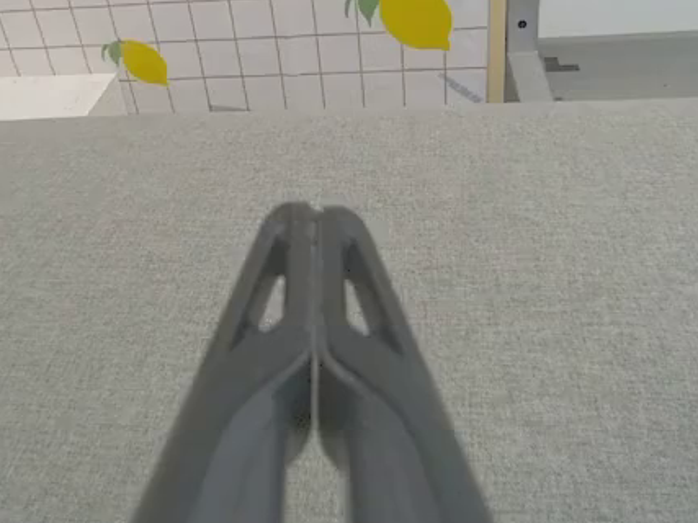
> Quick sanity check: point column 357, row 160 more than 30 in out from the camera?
no
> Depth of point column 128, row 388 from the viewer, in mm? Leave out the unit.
283
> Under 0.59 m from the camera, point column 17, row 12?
no
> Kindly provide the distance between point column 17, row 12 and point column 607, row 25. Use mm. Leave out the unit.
767
